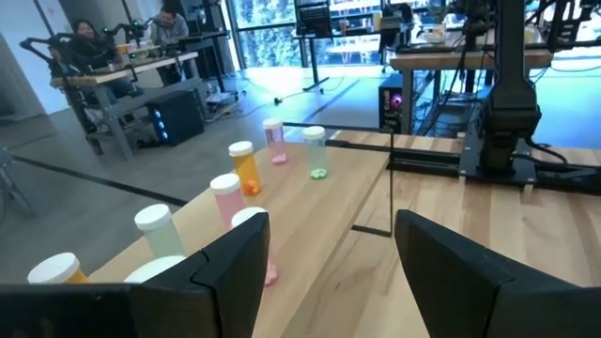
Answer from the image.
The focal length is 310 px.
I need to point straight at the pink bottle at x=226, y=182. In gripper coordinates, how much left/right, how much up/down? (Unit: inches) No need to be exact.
The sideways and vertical offset from the gripper's axis to the pink bottle at x=226, y=182 is 3 in to the left and 2 in down.
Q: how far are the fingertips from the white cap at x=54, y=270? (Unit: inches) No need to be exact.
Straight-line range from the fingertips to the white cap at x=54, y=270: 8 in.
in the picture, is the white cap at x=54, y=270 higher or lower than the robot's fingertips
In the picture, the white cap at x=54, y=270 appears lower than the robot's fingertips.
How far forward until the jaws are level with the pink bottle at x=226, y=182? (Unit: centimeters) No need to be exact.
The forward distance from the fingertips along the tool axis to the pink bottle at x=226, y=182 is 16 cm.
